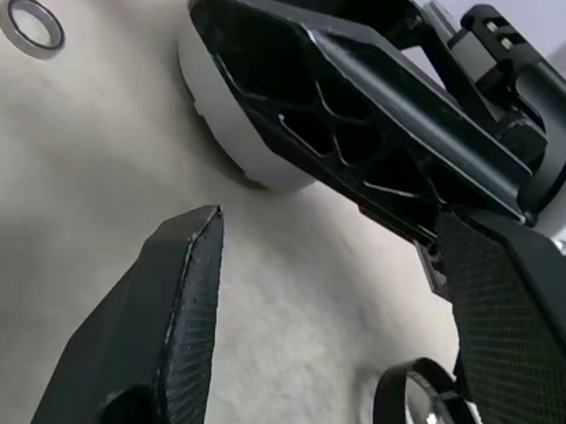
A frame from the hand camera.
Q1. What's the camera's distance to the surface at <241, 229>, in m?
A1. It's 0.202 m away.

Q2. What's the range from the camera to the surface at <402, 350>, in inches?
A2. The camera is 10.8 in from the surface at <402, 350>.

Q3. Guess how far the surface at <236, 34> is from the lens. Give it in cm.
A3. Somewhere near 8.3 cm.

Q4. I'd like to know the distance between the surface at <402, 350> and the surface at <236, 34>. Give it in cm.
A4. I'd say 22.3 cm.

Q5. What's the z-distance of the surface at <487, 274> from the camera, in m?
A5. Somewhere near 0.083 m.

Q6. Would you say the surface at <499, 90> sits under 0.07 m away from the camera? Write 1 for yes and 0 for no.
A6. 0

